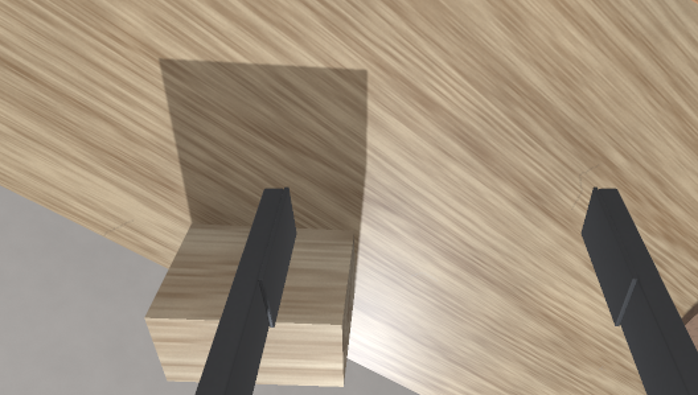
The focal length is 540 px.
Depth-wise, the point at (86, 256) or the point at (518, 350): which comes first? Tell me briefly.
Closer: the point at (518, 350)
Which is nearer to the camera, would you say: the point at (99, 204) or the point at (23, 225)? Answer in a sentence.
The nearer one is the point at (99, 204).
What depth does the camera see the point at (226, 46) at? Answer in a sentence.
The camera is 6.8 inches from the point at (226, 46).
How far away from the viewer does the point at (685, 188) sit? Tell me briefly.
Looks like 7.4 inches.
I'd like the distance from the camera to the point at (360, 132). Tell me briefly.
Approximately 7.4 inches.
